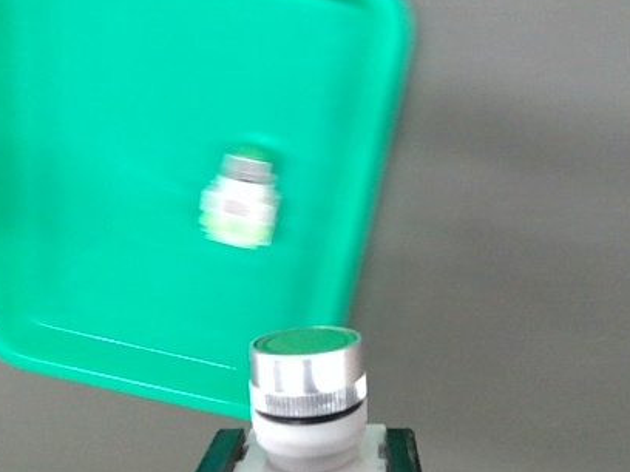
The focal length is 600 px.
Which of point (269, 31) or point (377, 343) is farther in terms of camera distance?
point (377, 343)

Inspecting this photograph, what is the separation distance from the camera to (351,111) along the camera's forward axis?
374 mm

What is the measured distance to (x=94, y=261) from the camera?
0.457 meters

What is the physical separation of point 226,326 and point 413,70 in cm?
23.6

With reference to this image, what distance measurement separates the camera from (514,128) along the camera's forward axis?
0.373m

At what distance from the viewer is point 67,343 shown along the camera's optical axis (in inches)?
18.88

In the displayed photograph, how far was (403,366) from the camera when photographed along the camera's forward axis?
18.06 inches

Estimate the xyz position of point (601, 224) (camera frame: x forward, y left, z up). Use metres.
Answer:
(0.390, -0.192, 0.008)

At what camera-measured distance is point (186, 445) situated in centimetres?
52.5

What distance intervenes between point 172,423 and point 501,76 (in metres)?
0.382

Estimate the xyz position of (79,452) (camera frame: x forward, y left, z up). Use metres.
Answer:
(0.545, 0.213, -0.197)

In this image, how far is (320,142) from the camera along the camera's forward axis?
0.395m

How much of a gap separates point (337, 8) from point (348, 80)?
42 millimetres

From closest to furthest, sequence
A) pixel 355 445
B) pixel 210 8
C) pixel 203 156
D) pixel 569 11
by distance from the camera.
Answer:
pixel 355 445
pixel 569 11
pixel 210 8
pixel 203 156

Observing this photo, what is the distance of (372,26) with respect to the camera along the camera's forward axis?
0.342m

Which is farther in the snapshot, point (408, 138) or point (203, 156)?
point (203, 156)

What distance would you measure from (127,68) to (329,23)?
0.133 metres
